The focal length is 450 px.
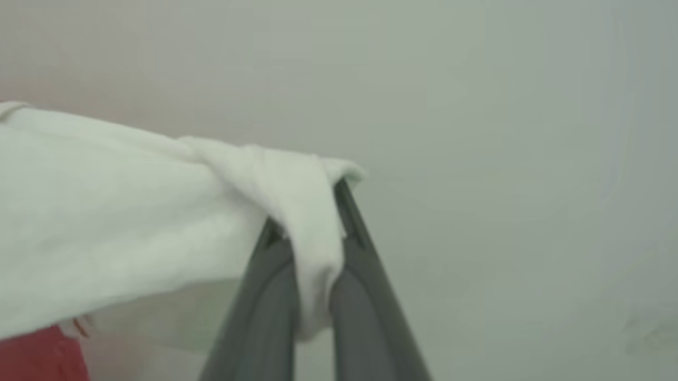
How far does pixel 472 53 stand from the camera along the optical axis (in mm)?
260

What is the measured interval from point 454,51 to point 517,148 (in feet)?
0.258

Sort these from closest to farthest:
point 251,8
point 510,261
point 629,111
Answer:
point 251,8 → point 629,111 → point 510,261

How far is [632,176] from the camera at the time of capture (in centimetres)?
30.4

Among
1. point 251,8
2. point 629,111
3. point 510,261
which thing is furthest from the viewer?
point 510,261

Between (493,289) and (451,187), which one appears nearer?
(451,187)

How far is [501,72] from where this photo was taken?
26.7cm

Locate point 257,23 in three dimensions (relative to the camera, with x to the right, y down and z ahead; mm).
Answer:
(-47, -97, 245)

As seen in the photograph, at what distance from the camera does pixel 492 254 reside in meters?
0.329

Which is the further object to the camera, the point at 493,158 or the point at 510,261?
the point at 510,261

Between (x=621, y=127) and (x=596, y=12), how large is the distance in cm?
7.7

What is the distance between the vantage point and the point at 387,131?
281mm

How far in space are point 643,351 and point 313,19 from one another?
376 mm

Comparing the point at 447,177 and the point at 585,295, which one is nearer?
the point at 447,177

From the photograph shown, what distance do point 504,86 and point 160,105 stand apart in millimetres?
213

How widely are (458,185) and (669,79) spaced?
5.59 inches

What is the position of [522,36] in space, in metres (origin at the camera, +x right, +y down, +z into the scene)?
(0.107, -0.090, 0.257)

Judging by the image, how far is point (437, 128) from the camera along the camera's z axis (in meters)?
0.282

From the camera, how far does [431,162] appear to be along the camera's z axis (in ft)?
0.959

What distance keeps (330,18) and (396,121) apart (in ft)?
0.247

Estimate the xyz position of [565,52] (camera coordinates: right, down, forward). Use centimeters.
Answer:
(13.4, -8.2, 26.3)

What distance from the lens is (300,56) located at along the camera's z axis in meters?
0.256

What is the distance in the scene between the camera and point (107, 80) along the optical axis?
256 mm
